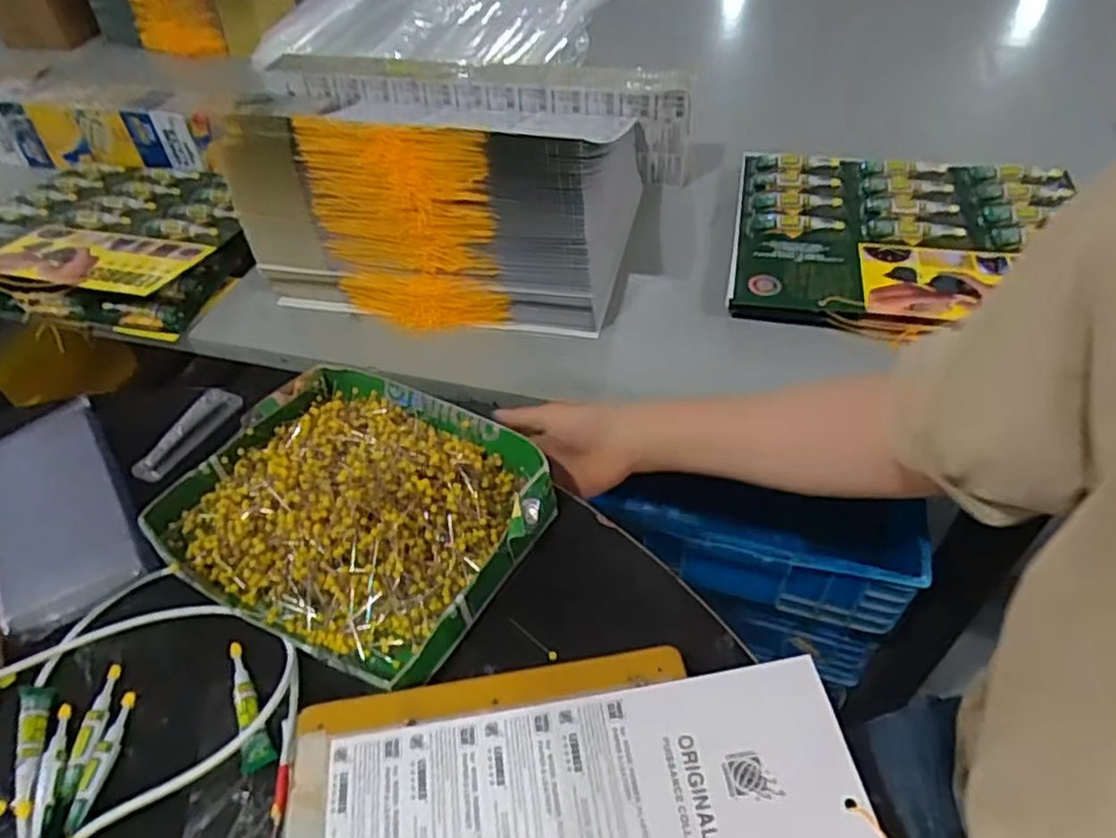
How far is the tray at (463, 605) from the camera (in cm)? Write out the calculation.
Endpoints: (237, 431), (480, 616)
True span ≈ 22.7 cm
Span in the image = √((480 − 237)² + (616 − 431)²) = 305 px
Focal length ≈ 720 px
Distance = focal length × true span / span in the image = 720 × 22.7 / 305 = 53.6 cm
